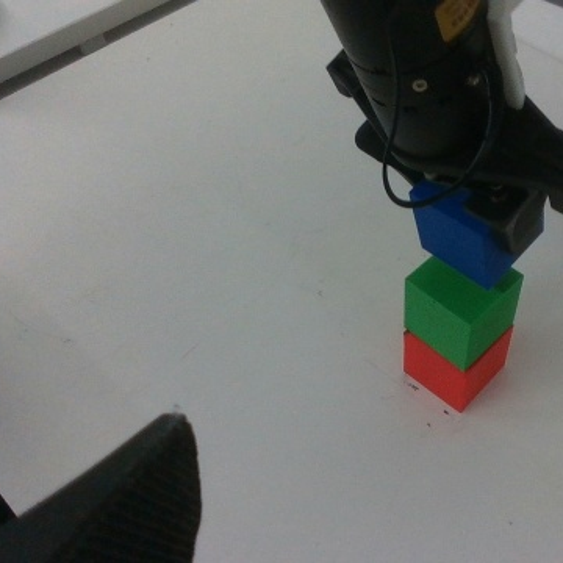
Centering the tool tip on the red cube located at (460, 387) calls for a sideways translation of 4.9cm to the right.
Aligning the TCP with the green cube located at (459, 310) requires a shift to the right.
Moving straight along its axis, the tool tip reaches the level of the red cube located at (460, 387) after 30.2cm.
